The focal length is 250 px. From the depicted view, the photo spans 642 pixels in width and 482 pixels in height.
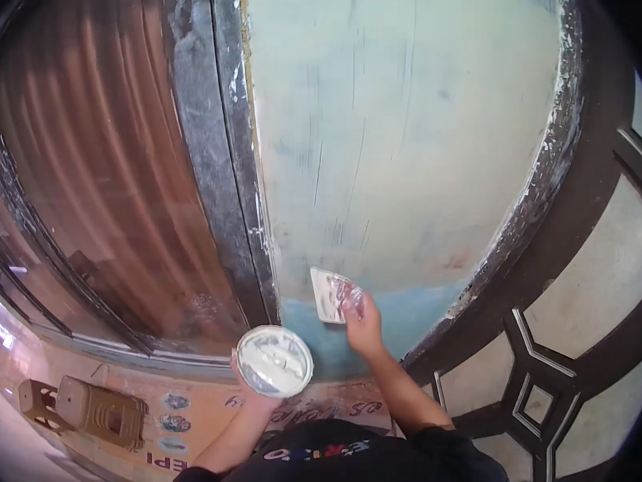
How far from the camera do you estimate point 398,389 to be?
38.0cm

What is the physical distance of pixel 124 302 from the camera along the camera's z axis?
1.06 m

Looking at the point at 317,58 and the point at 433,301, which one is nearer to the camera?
the point at 317,58

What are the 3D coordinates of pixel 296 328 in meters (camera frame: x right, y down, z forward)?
(-0.071, 0.262, 0.710)

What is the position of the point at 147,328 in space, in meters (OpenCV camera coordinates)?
(-1.247, 0.645, 1.389)

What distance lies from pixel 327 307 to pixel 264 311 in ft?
0.81

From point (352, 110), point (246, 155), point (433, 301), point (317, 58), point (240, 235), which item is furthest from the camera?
point (433, 301)

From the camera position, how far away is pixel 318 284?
0.48 meters

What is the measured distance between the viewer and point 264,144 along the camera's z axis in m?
0.33

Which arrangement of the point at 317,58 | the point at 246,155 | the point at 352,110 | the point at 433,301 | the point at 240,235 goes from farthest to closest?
the point at 433,301, the point at 240,235, the point at 246,155, the point at 352,110, the point at 317,58

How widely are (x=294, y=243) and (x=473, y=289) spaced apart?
1.830 ft

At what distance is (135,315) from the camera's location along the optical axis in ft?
3.92

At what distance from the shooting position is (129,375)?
3.886ft

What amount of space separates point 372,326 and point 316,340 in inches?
17.91

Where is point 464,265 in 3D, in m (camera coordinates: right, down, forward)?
(0.387, 0.062, 0.582)

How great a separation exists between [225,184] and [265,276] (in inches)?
9.38

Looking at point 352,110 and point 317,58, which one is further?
point 352,110

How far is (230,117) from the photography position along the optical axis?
0.30 metres

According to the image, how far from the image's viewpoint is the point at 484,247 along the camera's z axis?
552mm

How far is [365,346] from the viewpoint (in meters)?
0.41

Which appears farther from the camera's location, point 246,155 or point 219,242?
point 219,242

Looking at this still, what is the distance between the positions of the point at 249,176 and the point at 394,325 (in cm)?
76.4

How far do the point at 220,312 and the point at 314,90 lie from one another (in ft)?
4.84
